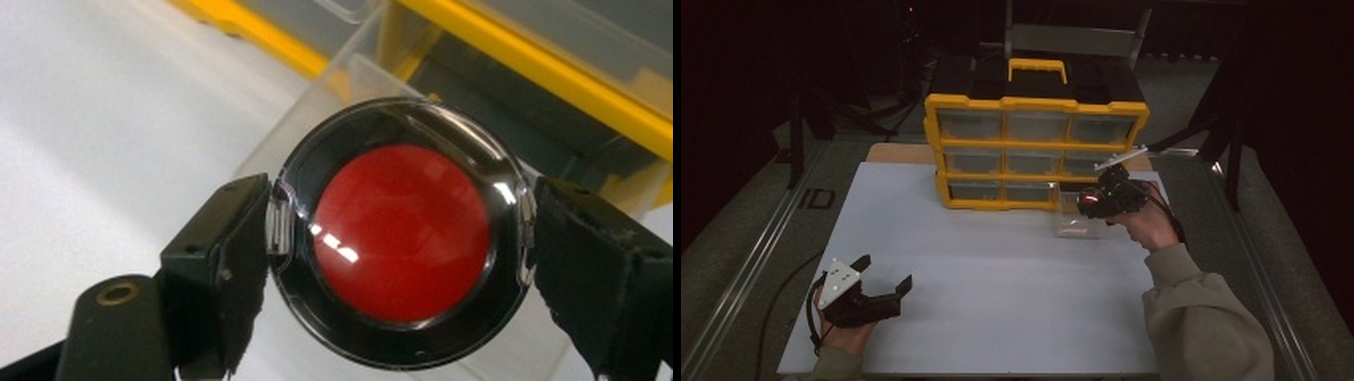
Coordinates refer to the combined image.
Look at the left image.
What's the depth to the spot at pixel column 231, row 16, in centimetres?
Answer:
I'd say 26.2 cm.
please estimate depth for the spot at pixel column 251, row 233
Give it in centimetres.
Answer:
The depth is 8.1 cm.
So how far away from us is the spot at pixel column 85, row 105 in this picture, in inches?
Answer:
Looks like 10.7 in.
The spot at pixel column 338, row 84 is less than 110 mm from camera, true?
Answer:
no
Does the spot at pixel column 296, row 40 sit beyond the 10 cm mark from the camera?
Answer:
yes
